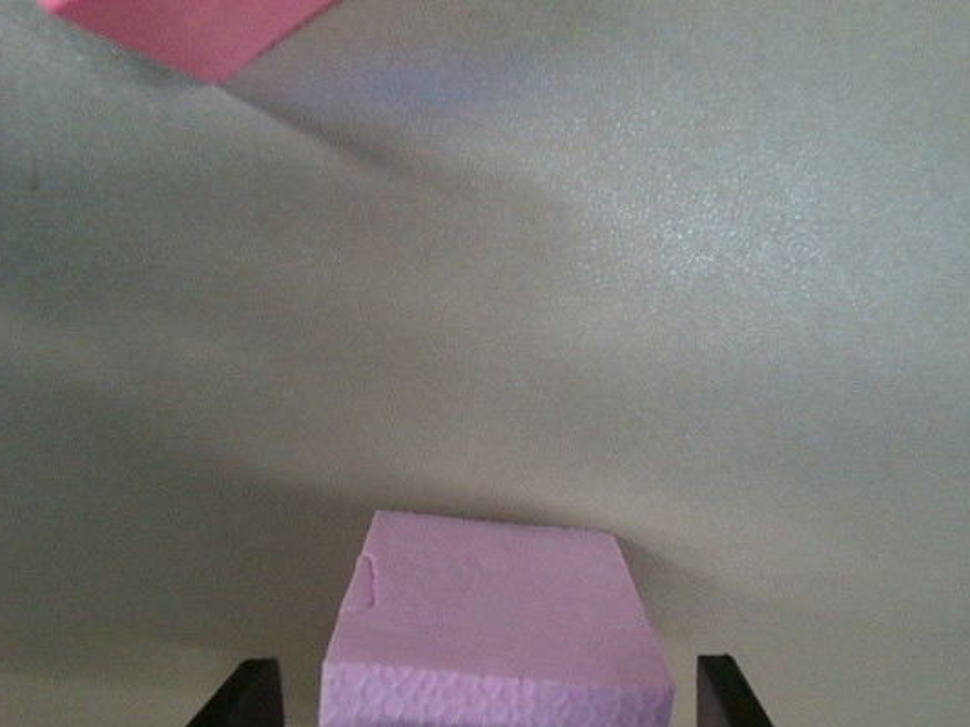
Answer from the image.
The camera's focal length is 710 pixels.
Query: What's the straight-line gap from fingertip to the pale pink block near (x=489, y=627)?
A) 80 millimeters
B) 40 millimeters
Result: B
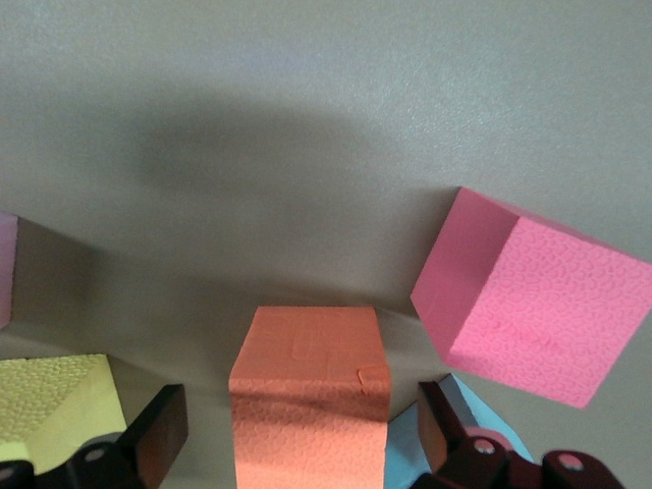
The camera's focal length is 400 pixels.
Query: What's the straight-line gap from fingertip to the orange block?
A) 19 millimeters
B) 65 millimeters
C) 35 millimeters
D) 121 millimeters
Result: C
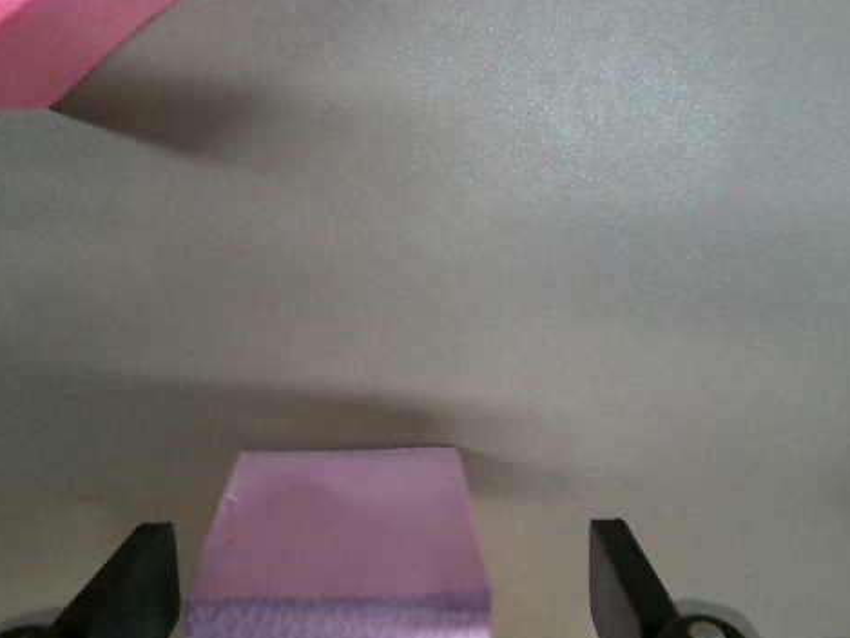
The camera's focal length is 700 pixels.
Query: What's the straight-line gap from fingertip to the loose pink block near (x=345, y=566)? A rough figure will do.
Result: 22 millimeters
